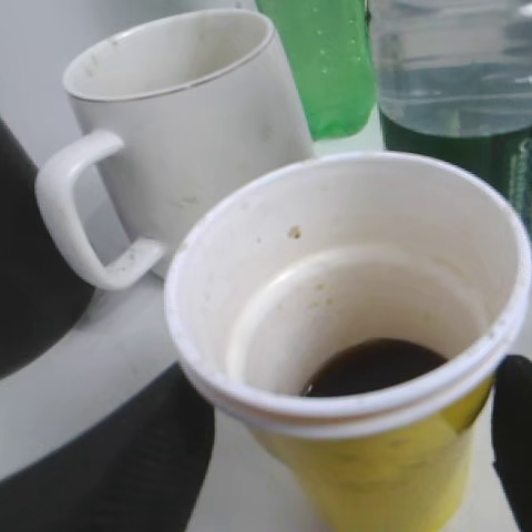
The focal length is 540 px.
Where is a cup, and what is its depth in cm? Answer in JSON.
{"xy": [186, 105], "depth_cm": 18.4}
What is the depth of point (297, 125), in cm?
22.2
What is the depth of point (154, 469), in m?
0.086
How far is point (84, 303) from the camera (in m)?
0.229
